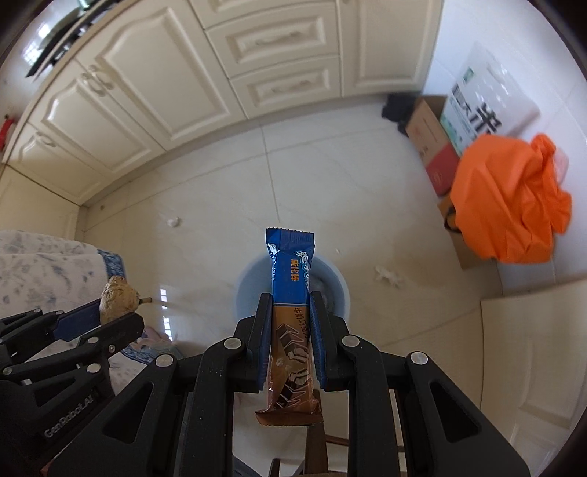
(1) i need the depth for the spot at pixel column 234, row 195
(A) 55.1 cm
(B) 79.4 cm
Solution: B
(2) i need the depth for the spot at pixel column 392, row 268
(A) 30.2 cm
(B) 275.5 cm
(C) 63.1 cm
(D) 131.8 cm
Solution: C
(3) i need the depth for the spot at pixel column 422, row 155
(A) 271.6 cm
(B) 33.0 cm
(C) 66.7 cm
(D) 134.6 cm
Solution: C
(4) i need the depth for the spot at pixel column 134, row 144
(A) 72.7 cm
(B) 120.9 cm
Solution: A
(5) i need the depth for the spot at pixel column 409, row 152
(A) 151.8 cm
(B) 49.6 cm
(C) 104.6 cm
(D) 72.0 cm
Solution: D
(6) i need the depth for the spot at pixel column 183, row 317
(A) 514.6 cm
(B) 266.1 cm
(C) 71.2 cm
(D) 137.6 cm
Solution: C
(7) Distance of the spot at pixel column 178, row 145 from the lens?
(A) 130.7 cm
(B) 82.8 cm
Solution: B
(8) Find the real distance, not the image one, between the spot at pixel column 178, row 145 and the spot at pixel column 234, row 195.
(A) 23.5 cm
(B) 36.8 cm
Solution: B
